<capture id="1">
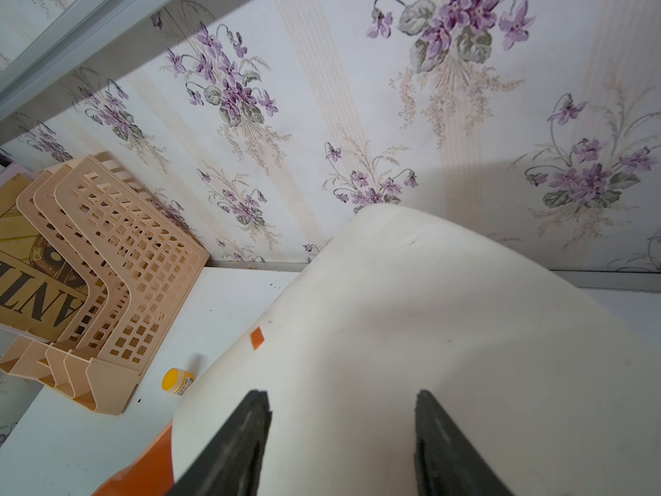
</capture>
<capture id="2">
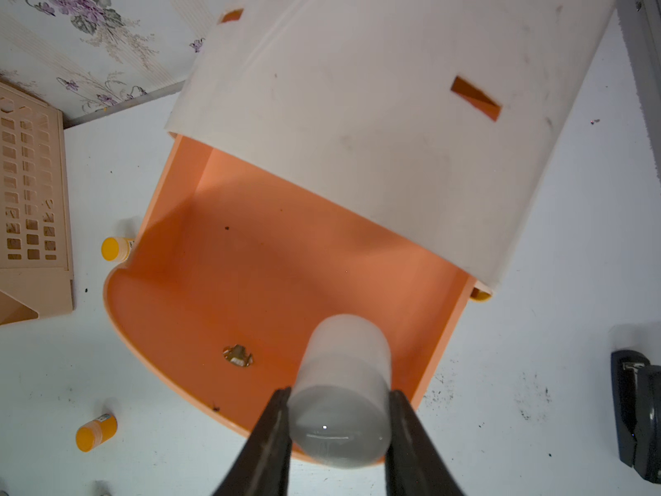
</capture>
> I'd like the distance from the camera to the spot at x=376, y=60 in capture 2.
0.103 m
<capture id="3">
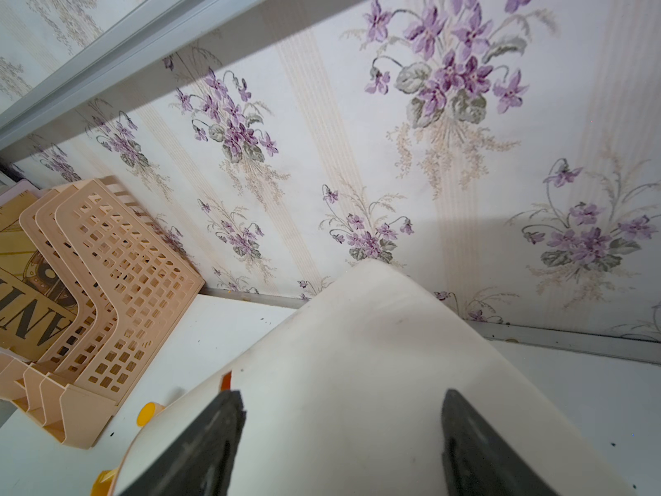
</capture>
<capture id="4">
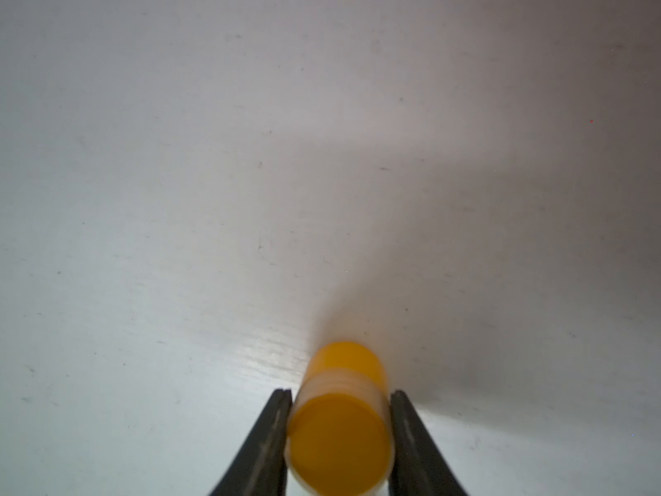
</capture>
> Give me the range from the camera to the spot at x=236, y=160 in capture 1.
0.391 m
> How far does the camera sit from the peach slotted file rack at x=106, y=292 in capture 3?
0.477 m
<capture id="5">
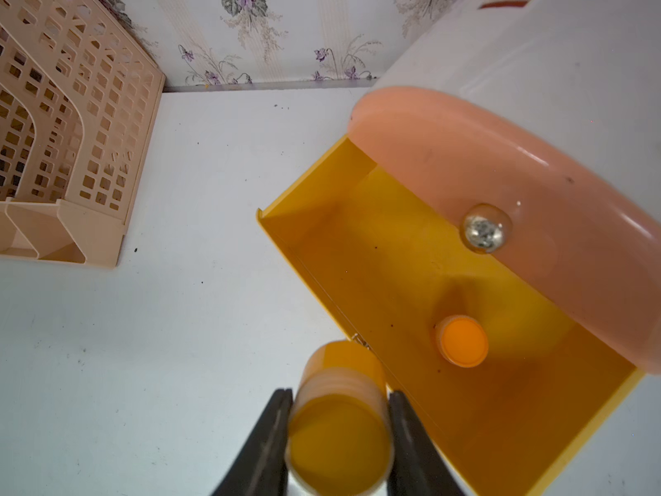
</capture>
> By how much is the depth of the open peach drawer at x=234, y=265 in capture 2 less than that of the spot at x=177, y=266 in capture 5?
0.207 m
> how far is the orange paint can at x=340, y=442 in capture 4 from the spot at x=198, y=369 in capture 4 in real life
0.077 m
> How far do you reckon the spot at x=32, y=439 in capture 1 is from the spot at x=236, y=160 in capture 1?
0.662 m
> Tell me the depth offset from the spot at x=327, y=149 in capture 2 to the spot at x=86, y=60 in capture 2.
0.291 m
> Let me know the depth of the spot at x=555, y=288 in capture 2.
0.302 m
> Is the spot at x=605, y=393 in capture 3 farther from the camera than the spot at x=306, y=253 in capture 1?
no
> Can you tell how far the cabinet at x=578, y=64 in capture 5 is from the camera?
0.101 m
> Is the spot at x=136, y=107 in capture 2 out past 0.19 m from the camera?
yes
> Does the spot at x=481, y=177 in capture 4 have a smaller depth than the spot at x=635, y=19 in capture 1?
yes
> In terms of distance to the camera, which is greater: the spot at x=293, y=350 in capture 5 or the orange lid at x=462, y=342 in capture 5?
the spot at x=293, y=350 in capture 5
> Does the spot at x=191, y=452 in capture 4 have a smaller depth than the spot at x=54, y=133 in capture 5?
yes
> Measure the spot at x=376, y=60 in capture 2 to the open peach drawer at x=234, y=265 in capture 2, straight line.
0.145 m
